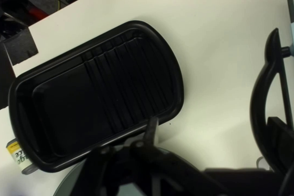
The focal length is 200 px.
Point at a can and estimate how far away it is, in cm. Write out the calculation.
Location: (22, 156)
Opposite edges: (8, 142), (31, 172)
Size in pixels = √((31 − 8)² + (172 − 142)²) = 38 px
Actual size ≈ 5.7 cm
Distance = focal length × actual size ÷ size in pixels = 200 × 5.7 ÷ 38 = 30.0 cm
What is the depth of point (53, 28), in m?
0.331
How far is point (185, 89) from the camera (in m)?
0.304
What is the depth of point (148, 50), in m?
0.308
